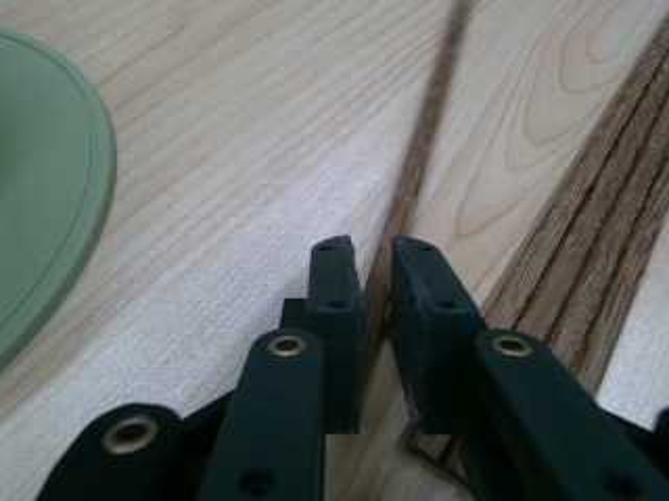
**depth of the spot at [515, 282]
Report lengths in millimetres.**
117mm.

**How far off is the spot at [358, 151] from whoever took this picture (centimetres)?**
14.0cm.

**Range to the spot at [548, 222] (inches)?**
5.0in.

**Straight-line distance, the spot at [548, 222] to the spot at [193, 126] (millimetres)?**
110mm.

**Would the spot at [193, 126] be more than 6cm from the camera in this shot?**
Yes.

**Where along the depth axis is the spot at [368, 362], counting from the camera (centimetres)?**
9.4cm.

